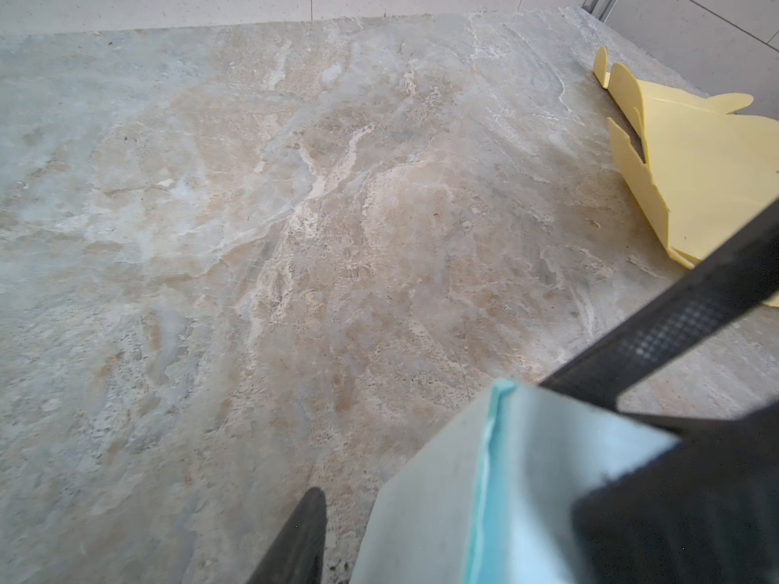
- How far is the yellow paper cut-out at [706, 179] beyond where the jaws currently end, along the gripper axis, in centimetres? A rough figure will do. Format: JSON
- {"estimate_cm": 25}
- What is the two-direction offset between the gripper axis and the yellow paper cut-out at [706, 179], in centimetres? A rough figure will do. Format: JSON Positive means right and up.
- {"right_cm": 30, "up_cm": 5}
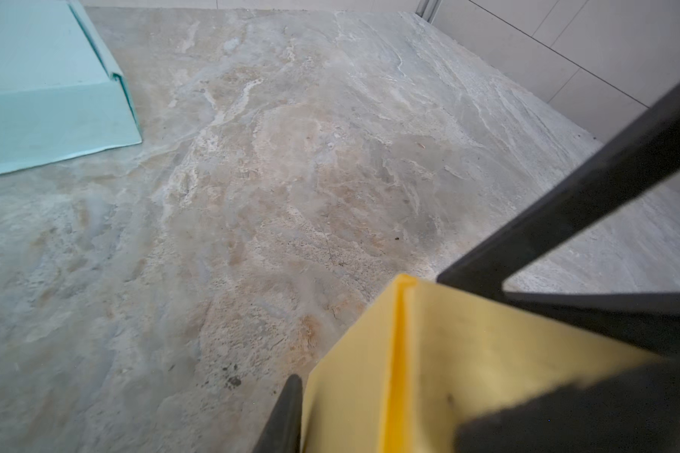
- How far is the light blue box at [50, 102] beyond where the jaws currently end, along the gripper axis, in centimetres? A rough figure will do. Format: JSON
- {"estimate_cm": 10}
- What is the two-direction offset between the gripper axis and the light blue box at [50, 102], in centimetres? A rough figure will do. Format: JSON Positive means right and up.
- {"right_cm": -15, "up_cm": 9}
